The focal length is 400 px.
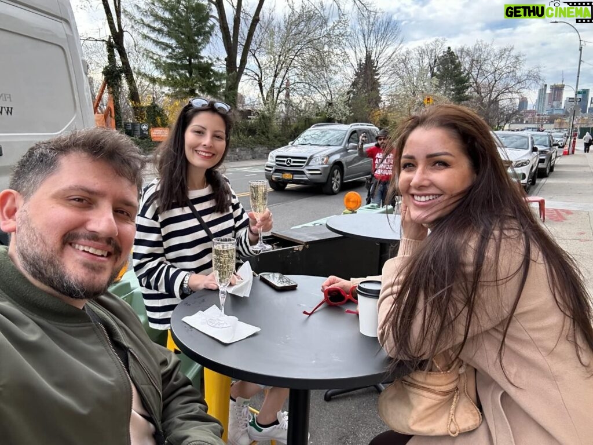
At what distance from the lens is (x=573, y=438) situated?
45.4 inches

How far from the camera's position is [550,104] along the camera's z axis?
73.0 metres

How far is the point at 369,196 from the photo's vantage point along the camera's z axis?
27.0ft

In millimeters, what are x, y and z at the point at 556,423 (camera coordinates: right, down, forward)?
(752, 581, 1162)

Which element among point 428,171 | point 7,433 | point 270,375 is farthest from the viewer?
point 428,171

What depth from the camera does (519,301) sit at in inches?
47.1

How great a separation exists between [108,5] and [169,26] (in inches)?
129

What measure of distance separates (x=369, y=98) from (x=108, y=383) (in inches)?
1307

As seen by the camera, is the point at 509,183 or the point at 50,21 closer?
the point at 509,183

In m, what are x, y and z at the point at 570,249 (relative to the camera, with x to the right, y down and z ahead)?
(4.21, 0.41, 6.16)

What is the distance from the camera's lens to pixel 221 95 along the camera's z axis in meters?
20.6

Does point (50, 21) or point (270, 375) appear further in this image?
point (50, 21)

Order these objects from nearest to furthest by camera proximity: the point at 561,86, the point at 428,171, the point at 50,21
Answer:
the point at 428,171, the point at 50,21, the point at 561,86

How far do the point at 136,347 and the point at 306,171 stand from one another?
9.29 m

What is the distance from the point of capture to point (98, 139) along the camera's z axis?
1135 millimetres

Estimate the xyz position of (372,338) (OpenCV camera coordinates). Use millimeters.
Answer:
(283, 430, 1492)

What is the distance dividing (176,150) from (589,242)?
272 inches

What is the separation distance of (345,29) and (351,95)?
503cm

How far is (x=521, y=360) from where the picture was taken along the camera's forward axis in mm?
1210

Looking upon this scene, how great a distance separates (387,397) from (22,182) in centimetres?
132

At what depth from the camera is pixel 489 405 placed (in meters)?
1.26

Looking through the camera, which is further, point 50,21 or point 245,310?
point 50,21

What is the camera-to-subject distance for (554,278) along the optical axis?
122 centimetres
